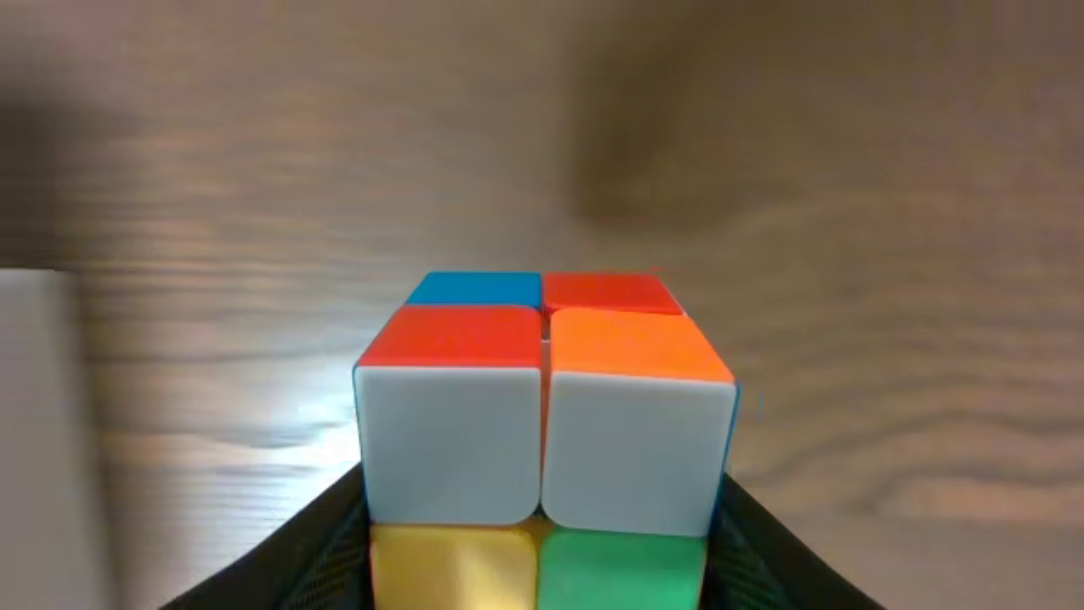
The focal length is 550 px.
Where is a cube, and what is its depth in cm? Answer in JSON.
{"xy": [641, 382], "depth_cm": 7.4}
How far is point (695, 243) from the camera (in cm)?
19.6
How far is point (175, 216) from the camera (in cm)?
20.4
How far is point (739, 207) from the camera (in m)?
0.193
